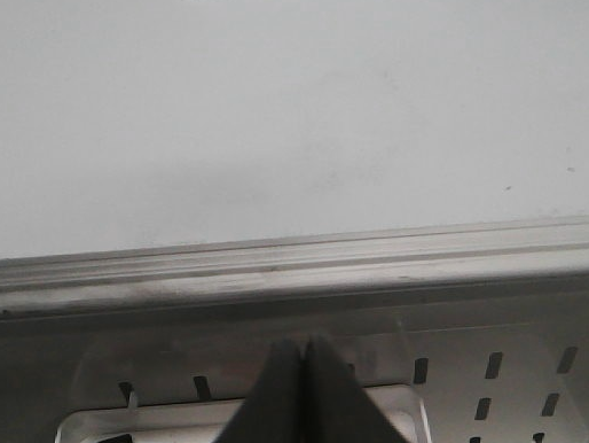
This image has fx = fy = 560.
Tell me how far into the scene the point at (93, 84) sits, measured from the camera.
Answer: Approximately 20.3cm.
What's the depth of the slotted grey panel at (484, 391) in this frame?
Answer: 32.5cm or so.
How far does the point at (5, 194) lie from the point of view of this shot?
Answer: 20.2cm or so.
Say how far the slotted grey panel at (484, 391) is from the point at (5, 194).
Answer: Best guess: 26.9cm.
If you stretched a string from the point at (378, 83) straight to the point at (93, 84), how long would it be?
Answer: Around 10.1cm, point to point.
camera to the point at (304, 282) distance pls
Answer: The point at (304, 282) sits about 19.3cm away.
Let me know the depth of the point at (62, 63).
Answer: Looks like 20.3cm.
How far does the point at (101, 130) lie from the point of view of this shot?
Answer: Looks like 20.2cm.
